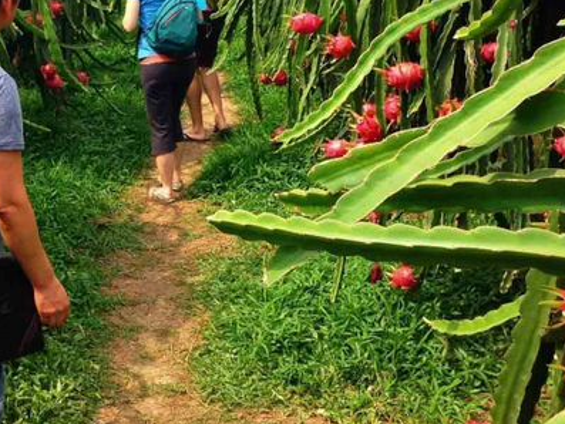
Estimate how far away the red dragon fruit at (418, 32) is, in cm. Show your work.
Opposite edges: (406, 41), (435, 21)
True size ≈ 11.0 cm
Size in the image = √((435 - 406)² + (41 - 21)²) = 35 px
Focal length ≈ 850 px
Depth = focal length · true size / size in the image = 850 · 11.0 / 35 = 267.1 cm
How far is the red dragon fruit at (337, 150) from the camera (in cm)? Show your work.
Opposite edges: (322, 149), (350, 148)
True size ≈ 7.7 cm
Size in the image = √((350 - 322)² + (149 - 148)²) = 28 px
Depth = focal length · true size / size in the image = 850 · 7.7 / 28 = 233.8 cm
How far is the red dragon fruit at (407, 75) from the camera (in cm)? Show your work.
Opposite edges: (384, 77), (424, 77)
True size ≈ 11.6 cm
Size in the image = 424 - 384 = 40 px
Depth = focal length · true size / size in the image = 850 · 11.6 / 40 = 246.5 cm
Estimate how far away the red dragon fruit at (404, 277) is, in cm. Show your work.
Opposite edges: (389, 278), (419, 278)
True size ≈ 9.3 cm
Size in the image = 419 - 389 = 30 px
Depth = focal length · true size / size in the image = 850 · 9.3 / 30 = 263.5 cm
